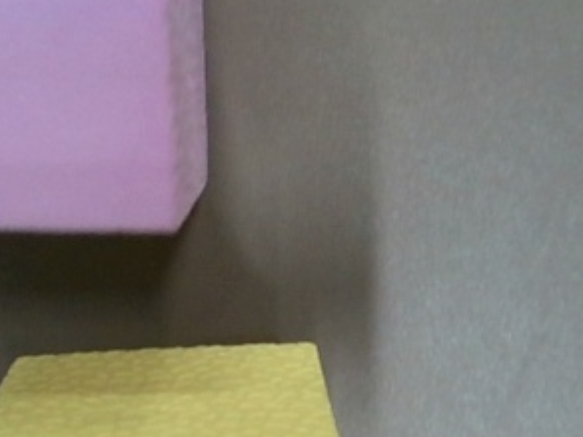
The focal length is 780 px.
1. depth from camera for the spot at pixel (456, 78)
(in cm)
roughly 16.4 cm
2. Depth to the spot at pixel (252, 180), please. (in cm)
roughly 16.7 cm
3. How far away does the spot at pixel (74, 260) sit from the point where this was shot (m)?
roughly 0.169 m
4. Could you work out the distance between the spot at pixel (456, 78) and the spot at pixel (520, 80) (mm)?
roughly 13 mm
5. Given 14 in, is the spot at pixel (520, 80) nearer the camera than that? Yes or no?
yes
